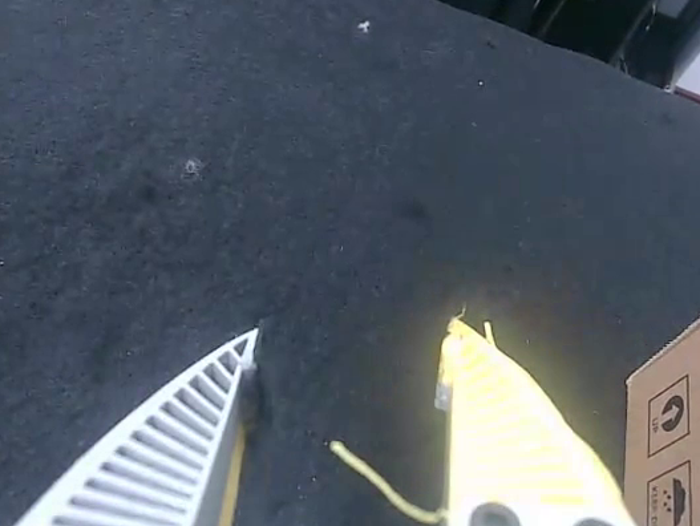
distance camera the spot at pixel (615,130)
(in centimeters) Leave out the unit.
35.5

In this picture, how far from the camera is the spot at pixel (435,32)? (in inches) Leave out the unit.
14.9

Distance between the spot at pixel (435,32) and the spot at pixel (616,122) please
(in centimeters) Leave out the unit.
12.2

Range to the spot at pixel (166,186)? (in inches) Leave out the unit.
10.5

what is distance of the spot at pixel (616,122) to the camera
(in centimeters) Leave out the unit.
35.9

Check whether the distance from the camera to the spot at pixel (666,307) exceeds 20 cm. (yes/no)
yes

